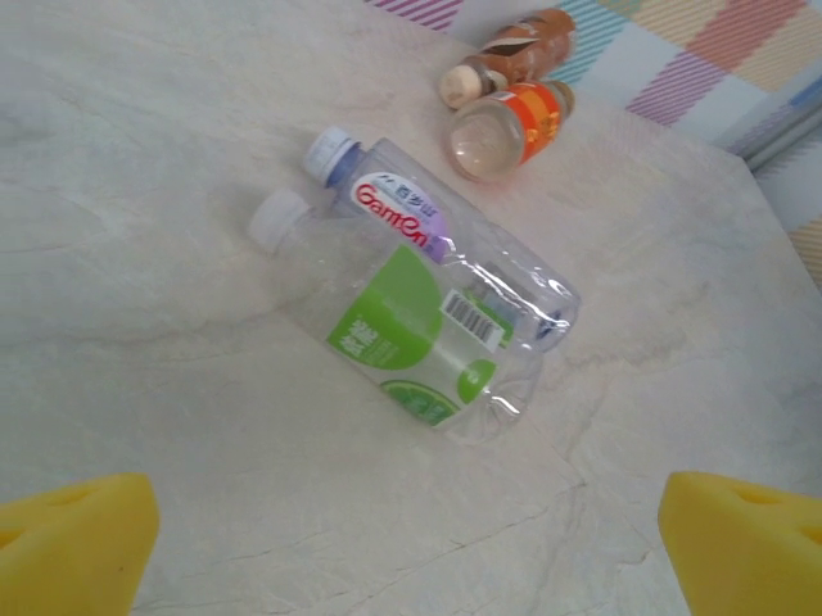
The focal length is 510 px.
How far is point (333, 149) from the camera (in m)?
0.281
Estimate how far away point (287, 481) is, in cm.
22.6
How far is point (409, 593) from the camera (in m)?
0.227
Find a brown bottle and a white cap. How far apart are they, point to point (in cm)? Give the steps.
Brown bottle: at (529, 48), depth ≈ 43.5 cm
White cap: at (284, 208), depth ≈ 24.3 cm
Difference in the image plane ≈ 24.4 cm
Depth difference = 43.5 - 24.3 = 19.2 cm
Straight-line distance = √(difference in the image plane² + depth difference²) = √(24.4² + 19.2²) = 31.0 cm
